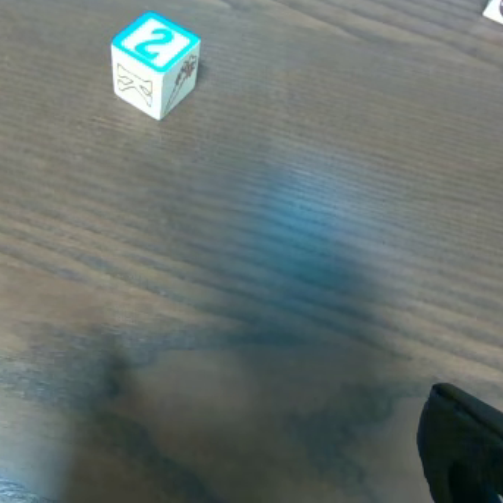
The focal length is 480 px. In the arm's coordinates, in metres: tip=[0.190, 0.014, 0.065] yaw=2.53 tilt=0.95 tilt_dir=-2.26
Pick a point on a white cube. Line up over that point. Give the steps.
White cube: at (154, 49)
Going straight down, the gripper lands at: (170, 443)
Offset right in the picture ≈ -0.014 m
Offset up in the picture ≈ 0.155 m
Picture right, in the arm's axes = (cos(yaw), sin(yaw)) = (cos(2.53), sin(2.53)) = (-0.819, 0.574)
Picture up, in the arm's axes = (-sin(yaw), cos(yaw)) = (-0.574, -0.819)
Move = offset right × picture right + offset up × picture up = -0.014 × (-0.819, 0.574) + 0.155 × (-0.574, -0.819) = (-0.078, -0.135) m
New position = tip + move = (0.190, 0.014) + (-0.078, -0.135) = (0.112, -0.121) m
Distance to move = √((-0.078)² + (-0.135)²) = 0.156 m
Lined up before moving (within 0.02 m)? 0.156 ≥ 0.02, so no
